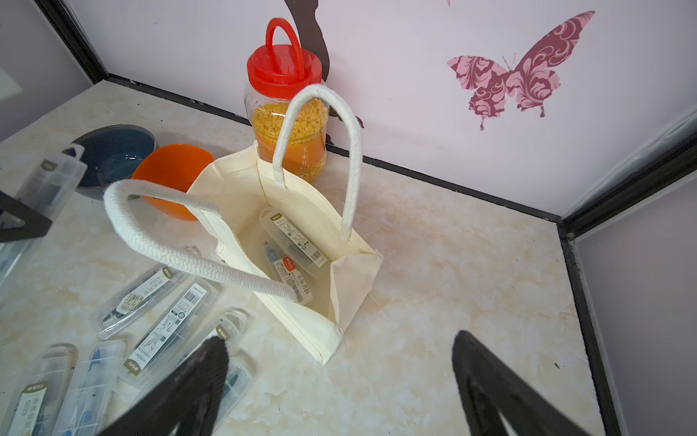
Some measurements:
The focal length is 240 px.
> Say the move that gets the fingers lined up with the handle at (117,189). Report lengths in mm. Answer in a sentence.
Lining the jaws up with the handle at (117,189) requires a translation of 151 mm to the left and 26 mm up.
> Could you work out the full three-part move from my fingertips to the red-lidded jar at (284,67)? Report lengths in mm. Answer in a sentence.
Using the gripper's own axes, the move from the fingertips to the red-lidded jar at (284,67) is 82 mm to the left, 102 mm up and 329 mm forward.
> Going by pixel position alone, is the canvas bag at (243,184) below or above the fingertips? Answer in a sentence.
The canvas bag at (243,184) appears above the fingertips in the 2D image.
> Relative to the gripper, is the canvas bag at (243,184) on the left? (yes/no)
Yes
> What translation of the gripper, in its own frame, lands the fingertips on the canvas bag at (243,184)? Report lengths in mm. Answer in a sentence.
In the gripper's frame, the offset from the fingertips to the canvas bag at (243,184) is 142 mm to the left, 38 mm down and 268 mm forward.
